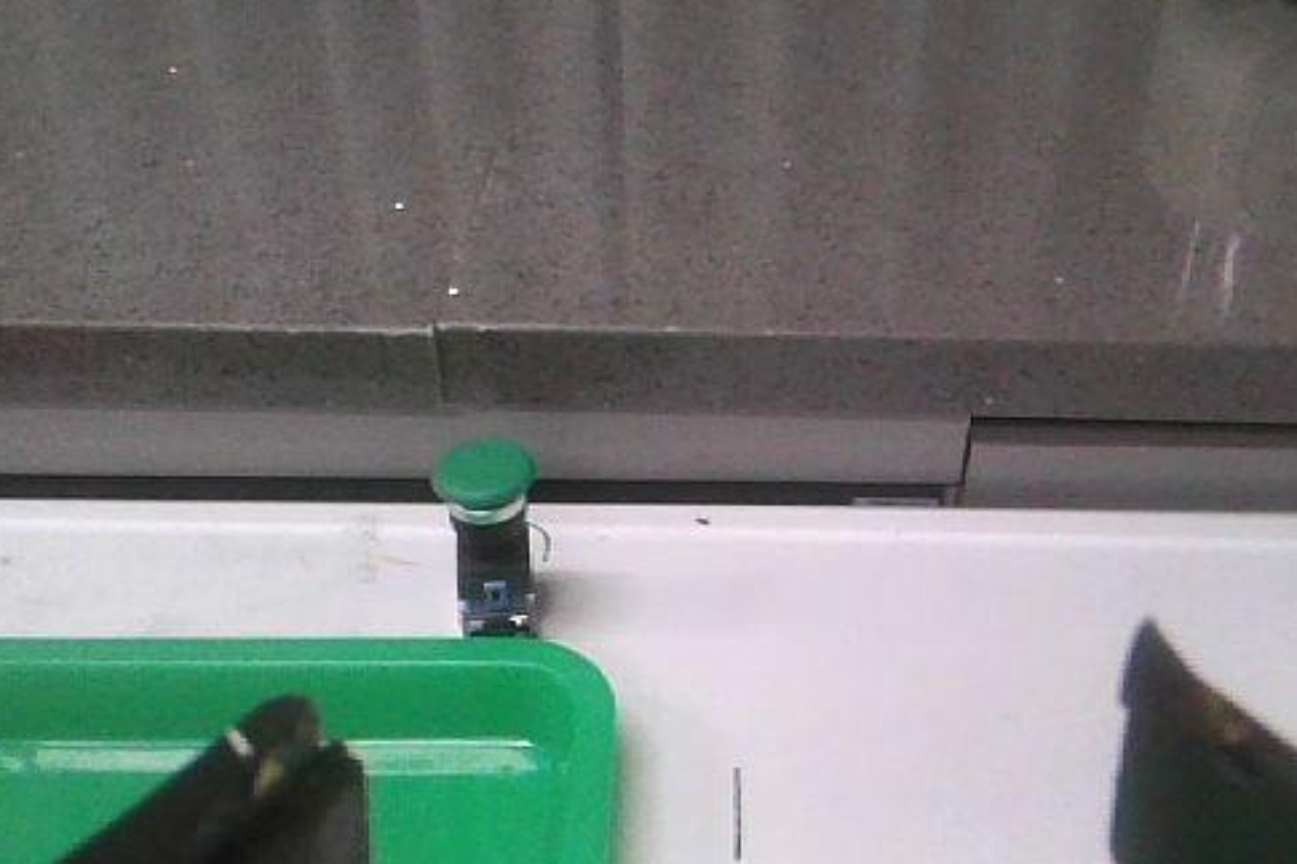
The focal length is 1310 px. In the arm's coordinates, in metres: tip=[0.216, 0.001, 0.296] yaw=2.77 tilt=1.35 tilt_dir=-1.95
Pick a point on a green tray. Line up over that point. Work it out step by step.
Green tray: at (1, 747)
Where the gripper would land: below the image
Gap right in the image ~ -0.260 m
Gap up in the image ~ 0.252 m
Image right, in the arm's axes = (cos(yaw), sin(yaw)) = (cos(2.77), sin(2.77)) = (-0.932, 0.363)
Image up, in the arm's axes = (-sin(yaw), cos(yaw)) = (-0.363, -0.932)
Move = gap right * image right + gap up * image up = -0.260 * (-0.932, 0.363) + 0.252 * (-0.363, -0.932) = (0.151, -0.329) m
Target = tip + move = (0.216, 0.001) + (0.151, -0.329) = (0.367, -0.328) m
Length of the move = sqrt(0.151**2 + (-0.329)**2) = 0.362 m
Lined up before the move (within 0.02 m)? 0.362 >= 0.02, so no
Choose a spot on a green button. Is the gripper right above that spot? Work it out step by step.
Green button: at (482, 472)
Where the gripper would land: below the image
Gap right in the image ~ -0.091 m
Gap up in the image ~ 0.321 m
Image right, in the arm's axes = (cos(yaw), sin(yaw)) = (cos(2.77), sin(2.77)) = (-0.932, 0.363)
Image up, in the arm's axes = (-sin(yaw), cos(yaw)) = (-0.363, -0.932)
Move = gap right * image right + gap up * image up = -0.091 * (-0.932, 0.363) + 0.321 * (-0.363, -0.932) = (-0.032, -0.332) m
Target = tip + move = (0.216, 0.001) + (-0.032, -0.332) = (0.184, -0.331) m
Length of the move = sqrt((-0.032)**2 + (-0.332)**2) = 0.334 m
Lined up (within 0.02 m)? 0.334 >= 0.02, so no
